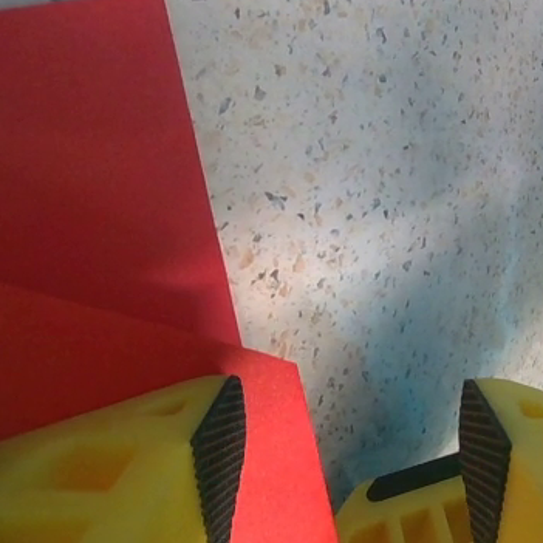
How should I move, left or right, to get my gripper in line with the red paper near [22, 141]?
I'd say left.

